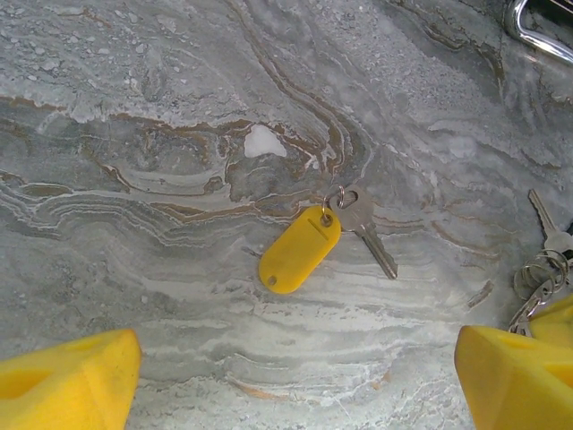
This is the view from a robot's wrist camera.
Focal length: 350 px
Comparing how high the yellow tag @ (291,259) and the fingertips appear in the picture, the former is higher.
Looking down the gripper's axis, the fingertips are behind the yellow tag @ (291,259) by 6.9 centimeters.
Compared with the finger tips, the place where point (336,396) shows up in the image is lower.
